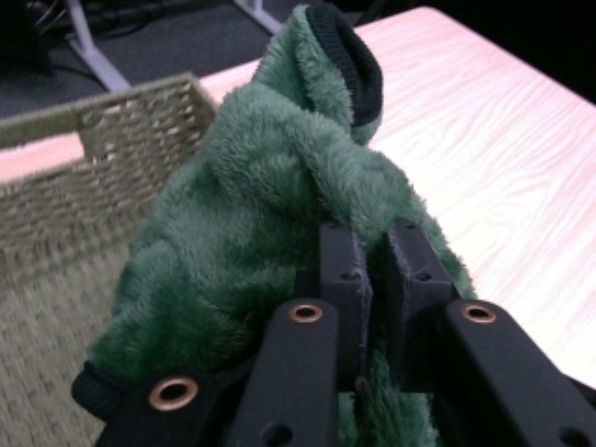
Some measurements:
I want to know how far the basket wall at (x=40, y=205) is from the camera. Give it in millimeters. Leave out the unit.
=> 315
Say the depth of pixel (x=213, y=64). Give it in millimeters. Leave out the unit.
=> 1613
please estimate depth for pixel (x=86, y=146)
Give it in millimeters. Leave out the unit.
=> 300
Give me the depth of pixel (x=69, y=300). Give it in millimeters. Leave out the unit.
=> 312
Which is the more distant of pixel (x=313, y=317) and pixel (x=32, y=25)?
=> pixel (x=32, y=25)
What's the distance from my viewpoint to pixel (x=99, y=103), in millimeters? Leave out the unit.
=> 284
